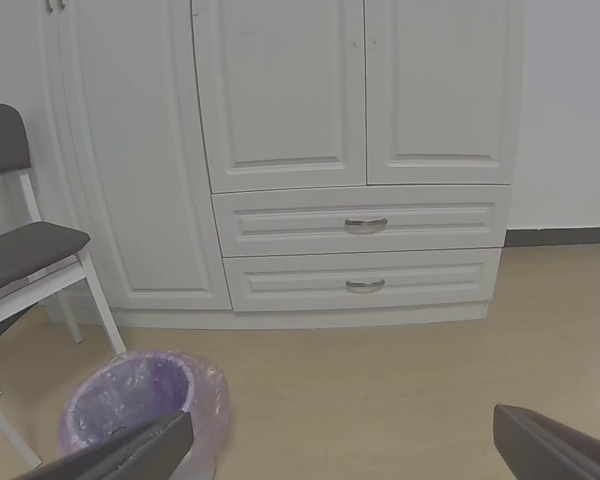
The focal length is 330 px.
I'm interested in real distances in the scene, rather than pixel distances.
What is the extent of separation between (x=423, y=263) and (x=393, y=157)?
12.13 inches

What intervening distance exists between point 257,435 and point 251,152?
660mm

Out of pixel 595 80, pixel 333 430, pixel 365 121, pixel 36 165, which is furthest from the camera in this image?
pixel 595 80

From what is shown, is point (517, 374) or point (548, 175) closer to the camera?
point (517, 374)

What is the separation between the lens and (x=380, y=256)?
87.7 centimetres

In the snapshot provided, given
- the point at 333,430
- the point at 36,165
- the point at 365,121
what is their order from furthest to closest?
the point at 36,165, the point at 365,121, the point at 333,430

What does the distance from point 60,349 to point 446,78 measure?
141.3 centimetres

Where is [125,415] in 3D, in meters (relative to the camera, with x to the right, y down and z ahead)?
(-0.336, 0.327, 0.546)

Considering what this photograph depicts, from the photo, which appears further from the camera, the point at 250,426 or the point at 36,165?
the point at 36,165

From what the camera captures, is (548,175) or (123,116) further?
(548,175)

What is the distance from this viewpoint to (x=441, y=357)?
82.4cm

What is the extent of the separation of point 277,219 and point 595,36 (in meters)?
1.576

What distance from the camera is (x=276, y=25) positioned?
677mm

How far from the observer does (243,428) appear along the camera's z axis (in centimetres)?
69.0

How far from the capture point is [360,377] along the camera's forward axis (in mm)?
801

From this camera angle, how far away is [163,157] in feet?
2.697

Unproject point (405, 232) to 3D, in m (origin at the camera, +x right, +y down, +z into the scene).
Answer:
(0.278, -0.019, 0.846)

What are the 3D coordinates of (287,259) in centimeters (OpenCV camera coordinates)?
(-3.5, 5.2, 90.5)

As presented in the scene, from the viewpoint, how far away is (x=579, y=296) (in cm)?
97.2

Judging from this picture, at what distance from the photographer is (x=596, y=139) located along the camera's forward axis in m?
1.144

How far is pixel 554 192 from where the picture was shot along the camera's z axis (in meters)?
1.266

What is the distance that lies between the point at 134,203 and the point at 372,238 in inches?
26.03

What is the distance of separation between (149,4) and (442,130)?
77.7 centimetres
